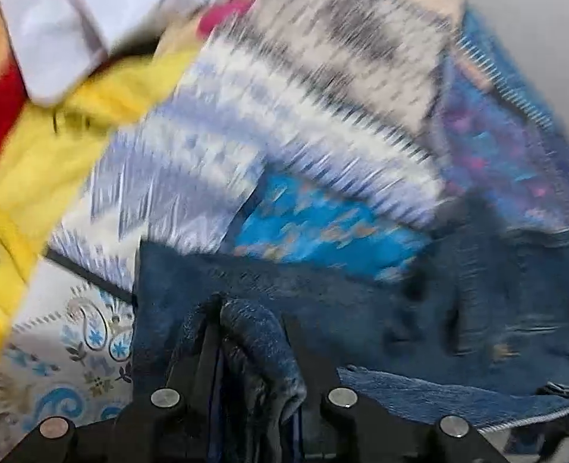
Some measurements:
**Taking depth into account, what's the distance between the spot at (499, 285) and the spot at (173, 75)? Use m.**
0.273 metres.

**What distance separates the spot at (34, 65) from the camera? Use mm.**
211 millimetres.

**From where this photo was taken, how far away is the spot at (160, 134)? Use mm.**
195 millimetres.

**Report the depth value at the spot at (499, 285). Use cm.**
22.1 centimetres.

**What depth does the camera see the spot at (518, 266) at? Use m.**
0.230 metres.

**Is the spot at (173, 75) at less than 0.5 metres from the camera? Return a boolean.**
True

